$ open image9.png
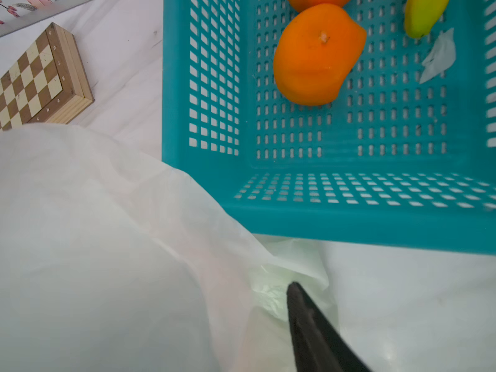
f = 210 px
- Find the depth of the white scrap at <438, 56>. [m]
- 0.184 m
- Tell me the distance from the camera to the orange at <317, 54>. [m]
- 0.166 m
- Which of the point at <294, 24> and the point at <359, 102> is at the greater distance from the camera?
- the point at <359, 102>
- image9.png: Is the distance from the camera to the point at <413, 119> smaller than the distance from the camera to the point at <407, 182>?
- no
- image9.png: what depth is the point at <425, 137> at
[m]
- 0.195 m
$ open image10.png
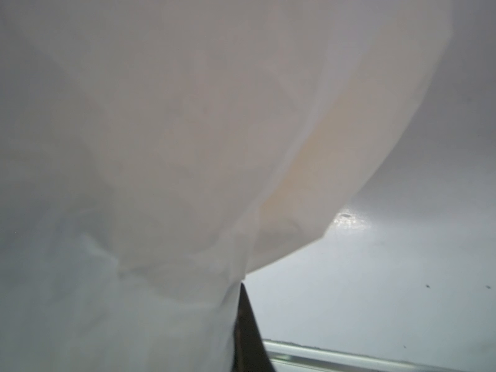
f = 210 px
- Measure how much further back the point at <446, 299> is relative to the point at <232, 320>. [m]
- 0.071 m
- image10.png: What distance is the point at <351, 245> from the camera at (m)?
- 0.147 m
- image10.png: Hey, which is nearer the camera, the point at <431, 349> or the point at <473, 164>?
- the point at <473, 164>
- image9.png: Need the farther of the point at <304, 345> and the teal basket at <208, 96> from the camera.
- the teal basket at <208, 96>
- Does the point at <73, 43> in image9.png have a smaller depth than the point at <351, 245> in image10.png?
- no
